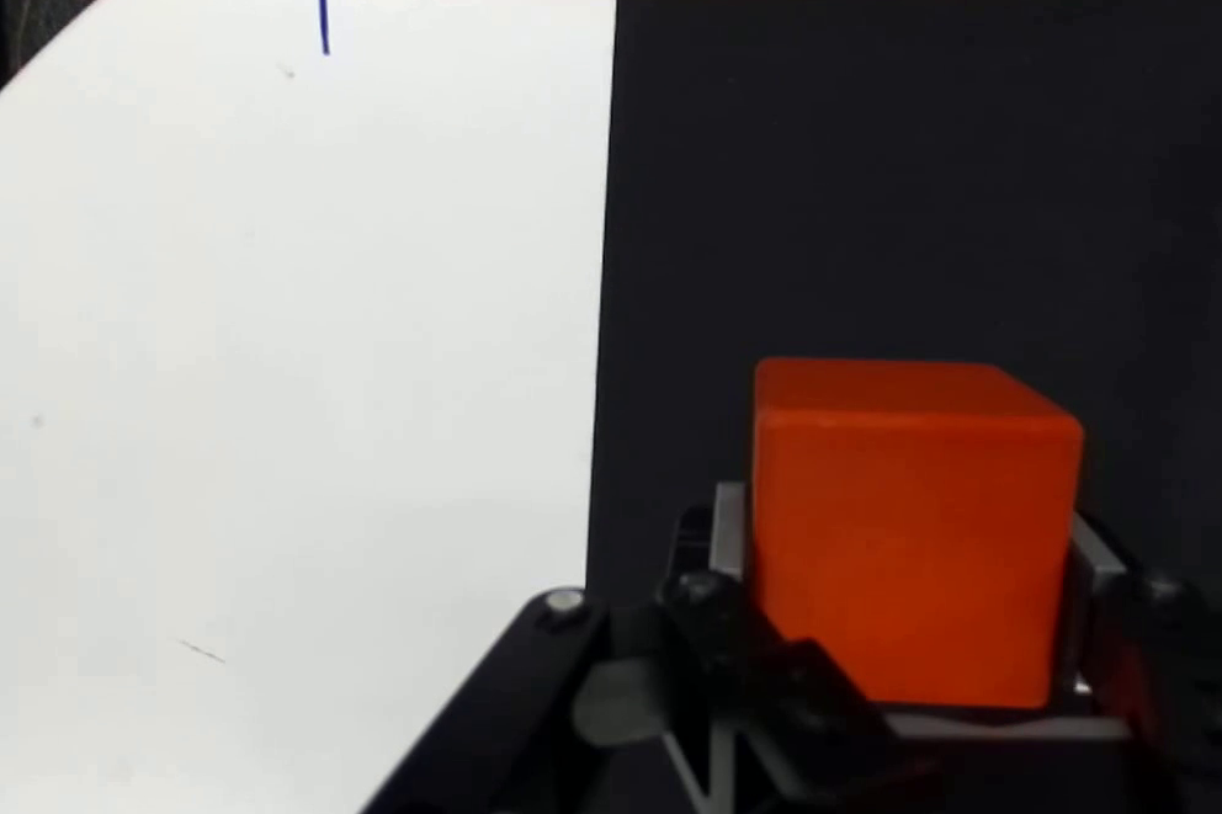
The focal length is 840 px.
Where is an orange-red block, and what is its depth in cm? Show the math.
Location: (917, 452)
Edges: (752, 526), (1066, 538)
Apparent size = sqrt((1066 - 752)**2 + (538 - 526)**2) = 314 px
Physical size ~ 5.2 cm
Distance from the camera = focal length * physical size / apparent size = 840 * 5.2 / 314 = 13.9 cm
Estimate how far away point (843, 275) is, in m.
0.294
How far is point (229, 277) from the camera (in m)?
0.320
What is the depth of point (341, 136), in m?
0.304
